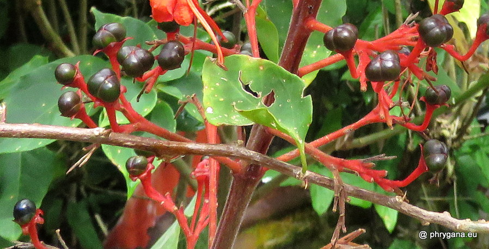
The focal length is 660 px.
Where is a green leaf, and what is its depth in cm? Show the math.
Position in the image: (252, 107)
Opposite edges: (202, 75), (311, 118)
Size in the image = sqrt((311 - 202)^2 + (118 - 75)^2) = 117 px
True size: about 3.4 cm
Depth = focal length * true size / size in the image = 660 * 3.4 / 117 = 19.2 cm
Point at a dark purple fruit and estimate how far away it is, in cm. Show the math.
Position in the image: (135, 60)
Opposite edges: (117, 55), (152, 66)
Size in the image = sqrt((152 - 117)^2 + (66 - 55)^2) = 37 px
True size: about 1.1 cm
Depth = focal length * true size / size in the image = 660 * 1.1 / 37 = 19.6 cm
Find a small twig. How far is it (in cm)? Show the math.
Position in the image: (84, 157)
Opposite edges: (67, 174), (98, 143)
Size in the image = sqrt((98 - 67)^2 + (174 - 143)^2) = 44 px
True size: about 1.3 cm
Depth = focal length * true size / size in the image = 660 * 1.3 / 44 = 19.5 cm
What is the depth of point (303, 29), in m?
0.215
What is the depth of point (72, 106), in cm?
19.4
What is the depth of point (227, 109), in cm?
19.4
